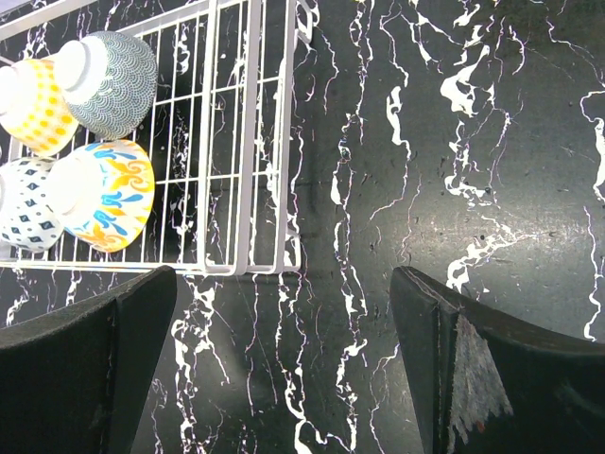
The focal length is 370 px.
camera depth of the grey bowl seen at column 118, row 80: 35.8 centimeters.
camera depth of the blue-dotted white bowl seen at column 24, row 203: 39.4 centimeters.
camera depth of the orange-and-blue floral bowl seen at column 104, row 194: 34.1 centimeters.
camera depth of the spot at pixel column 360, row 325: 31.7 centimeters.
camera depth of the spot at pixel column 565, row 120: 26.7 centimeters.
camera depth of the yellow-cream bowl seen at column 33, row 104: 40.5 centimeters.
